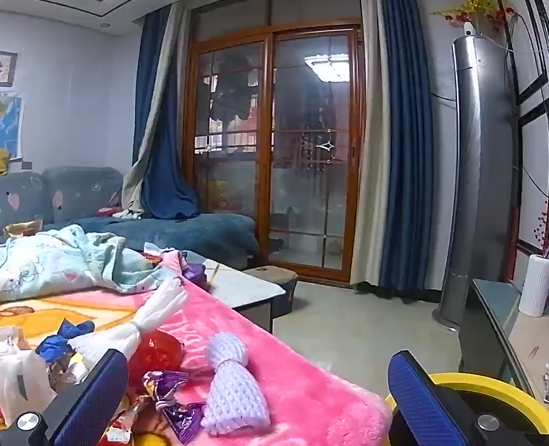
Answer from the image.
From the camera's viewpoint, the closer of point (288, 335) and point (9, 294) is point (9, 294).
Looking at point (77, 318) and point (94, 116), what sits nearer the lens is point (77, 318).
Relative to the camera, point (117, 50) sits at a depth of 10 ft.
The camera sees point (57, 199) at a depth of 8 ft.
The distance between the lens and point (45, 97) is 8 ft.
Measured in 3D, the distance from point (288, 335) to point (117, 50) is 12 ft.
The estimated distance from point (94, 116) to point (45, 97) is 2 ft.
